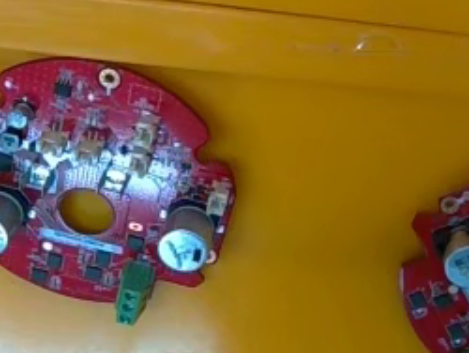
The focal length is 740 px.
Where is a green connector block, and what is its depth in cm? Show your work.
Pixel: (137, 284)
Edges: (128, 323), (140, 262)
Span in the image = sqrt((140 - 128)**2 + (323 - 262)**2) = 62 px
True span ~ 2.0 cm
Distance from the camera = focal length * true span / span in the image = 740 * 2.0 / 62 = 23.9 cm
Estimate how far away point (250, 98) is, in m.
0.237
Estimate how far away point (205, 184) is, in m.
0.237
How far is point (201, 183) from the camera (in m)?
0.236
